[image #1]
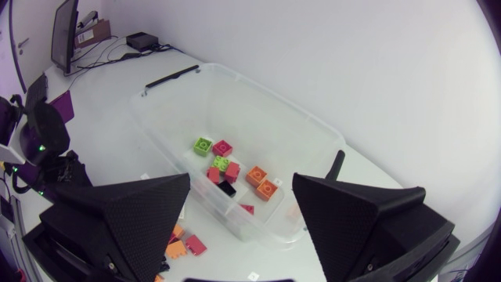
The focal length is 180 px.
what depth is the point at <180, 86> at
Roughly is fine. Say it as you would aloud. twenty-nine centimetres
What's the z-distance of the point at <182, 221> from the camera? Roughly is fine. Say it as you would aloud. twenty-eight centimetres
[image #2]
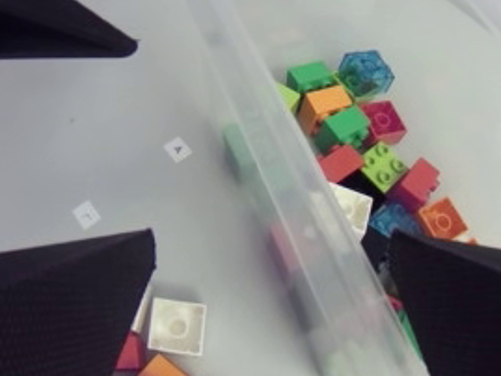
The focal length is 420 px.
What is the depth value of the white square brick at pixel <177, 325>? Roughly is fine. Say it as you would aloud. twenty-four centimetres
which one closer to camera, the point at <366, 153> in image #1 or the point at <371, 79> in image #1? the point at <371, 79> in image #1
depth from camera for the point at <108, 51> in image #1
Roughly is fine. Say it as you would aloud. seventy-six centimetres
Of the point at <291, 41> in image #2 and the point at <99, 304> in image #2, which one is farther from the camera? the point at <291, 41> in image #2
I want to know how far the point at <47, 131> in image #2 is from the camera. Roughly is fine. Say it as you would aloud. thirty-one centimetres
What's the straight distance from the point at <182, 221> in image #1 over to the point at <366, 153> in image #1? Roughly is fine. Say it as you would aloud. fifty-six centimetres
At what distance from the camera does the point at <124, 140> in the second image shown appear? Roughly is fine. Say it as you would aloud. thirty-two centimetres
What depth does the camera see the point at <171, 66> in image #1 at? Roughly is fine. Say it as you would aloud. sixty-six centimetres
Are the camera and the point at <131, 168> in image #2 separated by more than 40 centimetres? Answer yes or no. no
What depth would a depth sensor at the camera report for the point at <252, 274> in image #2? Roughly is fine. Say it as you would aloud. twenty-eight centimetres
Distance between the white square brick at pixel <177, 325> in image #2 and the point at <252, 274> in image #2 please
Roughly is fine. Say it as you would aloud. six centimetres
